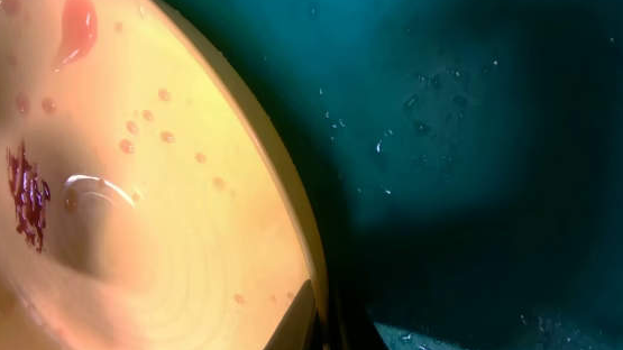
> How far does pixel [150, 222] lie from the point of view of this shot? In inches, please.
Pixel [150, 222] appears at a camera distance of 4.8 inches.
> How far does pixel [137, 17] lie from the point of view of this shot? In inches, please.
Pixel [137, 17] appears at a camera distance of 3.8 inches.
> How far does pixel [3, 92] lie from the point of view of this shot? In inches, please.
Pixel [3, 92] appears at a camera distance of 5.2 inches.
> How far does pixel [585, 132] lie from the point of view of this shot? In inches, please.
Pixel [585, 132] appears at a camera distance of 2.5 inches.
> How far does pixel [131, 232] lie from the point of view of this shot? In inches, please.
Pixel [131, 232] appears at a camera distance of 5.0 inches.
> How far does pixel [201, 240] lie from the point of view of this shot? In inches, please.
Pixel [201, 240] appears at a camera distance of 4.5 inches.
